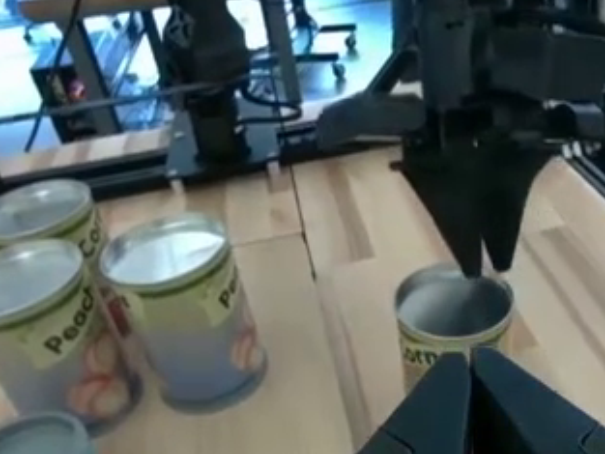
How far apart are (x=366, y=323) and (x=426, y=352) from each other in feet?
0.525

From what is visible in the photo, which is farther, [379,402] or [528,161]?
[379,402]

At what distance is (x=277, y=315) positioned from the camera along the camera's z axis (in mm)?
443

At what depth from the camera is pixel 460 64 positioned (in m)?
0.325

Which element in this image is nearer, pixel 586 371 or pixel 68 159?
pixel 586 371

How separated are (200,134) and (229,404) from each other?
0.410 metres

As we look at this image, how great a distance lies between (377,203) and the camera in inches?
25.10

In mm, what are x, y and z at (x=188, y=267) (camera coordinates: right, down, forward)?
(-57, 21, 334)

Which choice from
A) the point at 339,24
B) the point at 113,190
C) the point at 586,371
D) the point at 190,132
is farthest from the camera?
the point at 339,24

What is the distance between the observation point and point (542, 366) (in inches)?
16.24

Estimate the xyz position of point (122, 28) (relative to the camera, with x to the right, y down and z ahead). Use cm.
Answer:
(-67.8, -76.7, 262.3)

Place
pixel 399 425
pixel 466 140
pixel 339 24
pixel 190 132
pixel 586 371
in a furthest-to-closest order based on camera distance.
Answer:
1. pixel 339 24
2. pixel 190 132
3. pixel 586 371
4. pixel 466 140
5. pixel 399 425

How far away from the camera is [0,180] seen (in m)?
0.781

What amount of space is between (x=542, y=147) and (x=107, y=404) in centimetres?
28.9

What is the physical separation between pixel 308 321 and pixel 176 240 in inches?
4.66

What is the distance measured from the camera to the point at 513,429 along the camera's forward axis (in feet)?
0.234

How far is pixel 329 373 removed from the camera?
0.386 meters

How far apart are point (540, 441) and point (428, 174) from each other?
0.292m

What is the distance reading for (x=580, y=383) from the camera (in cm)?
39.2

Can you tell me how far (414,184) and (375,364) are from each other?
151mm

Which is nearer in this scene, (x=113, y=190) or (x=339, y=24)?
(x=113, y=190)

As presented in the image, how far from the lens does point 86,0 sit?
1.812 meters

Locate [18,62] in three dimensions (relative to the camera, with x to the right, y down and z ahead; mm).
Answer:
(-1619, -945, 4011)
